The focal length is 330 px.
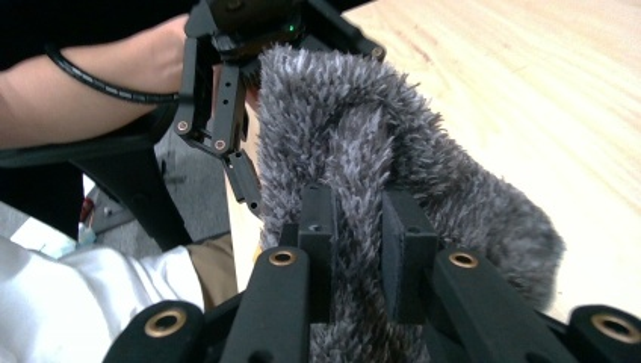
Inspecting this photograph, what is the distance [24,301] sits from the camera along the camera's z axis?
289 millimetres

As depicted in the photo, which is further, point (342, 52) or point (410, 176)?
point (342, 52)

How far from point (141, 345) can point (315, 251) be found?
3.5 centimetres

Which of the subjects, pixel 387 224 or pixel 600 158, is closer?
pixel 387 224

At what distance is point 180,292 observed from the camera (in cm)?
35.3

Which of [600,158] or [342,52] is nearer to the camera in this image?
[342,52]

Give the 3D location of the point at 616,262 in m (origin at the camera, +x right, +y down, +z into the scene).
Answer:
(0.187, 0.052, 0.207)

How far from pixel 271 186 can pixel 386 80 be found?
4.2cm

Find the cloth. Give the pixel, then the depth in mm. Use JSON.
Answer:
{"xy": [356, 152], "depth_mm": 84}

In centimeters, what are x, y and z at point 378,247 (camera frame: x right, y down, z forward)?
(1.5, 1.8, 8.7)

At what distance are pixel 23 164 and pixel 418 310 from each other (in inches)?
20.78

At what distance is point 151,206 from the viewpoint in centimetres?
49.3

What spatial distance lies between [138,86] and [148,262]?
8.11 inches

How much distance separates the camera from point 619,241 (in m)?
0.21

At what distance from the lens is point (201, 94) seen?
0.599ft

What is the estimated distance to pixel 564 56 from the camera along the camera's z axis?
336mm

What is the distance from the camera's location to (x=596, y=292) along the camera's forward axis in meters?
0.20

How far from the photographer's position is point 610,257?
209 mm
